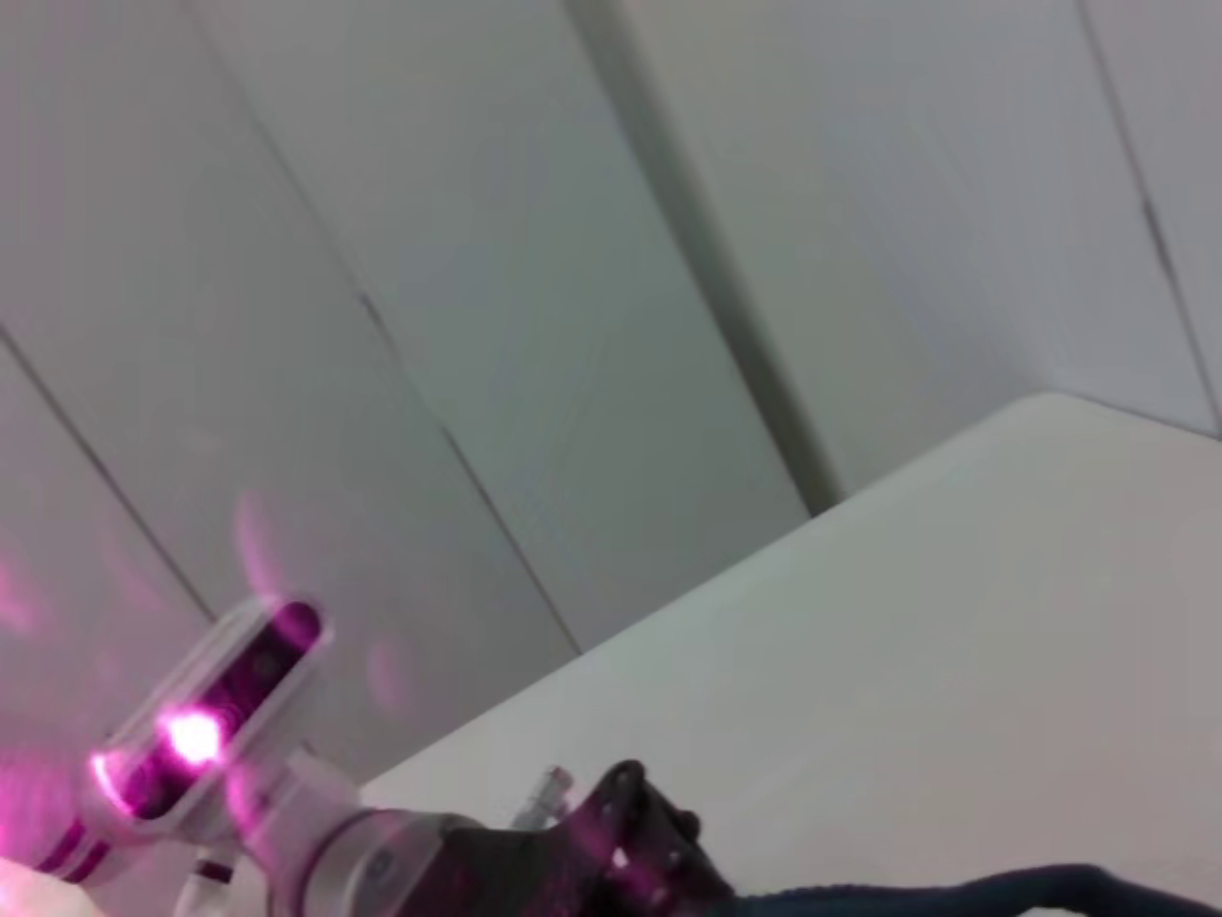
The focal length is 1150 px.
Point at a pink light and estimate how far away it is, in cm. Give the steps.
Location: (193, 730)
Endpoints: (193, 711), (193, 765)
Apparent span = 765 - 711 = 54 px
Actual span: about 1.7 cm
Distance = focal length * actual span / apparent span = 1150 * 1.7 / 54 = 36.2 cm
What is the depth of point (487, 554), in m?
1.45
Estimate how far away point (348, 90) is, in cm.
124.3
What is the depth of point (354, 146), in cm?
126.4
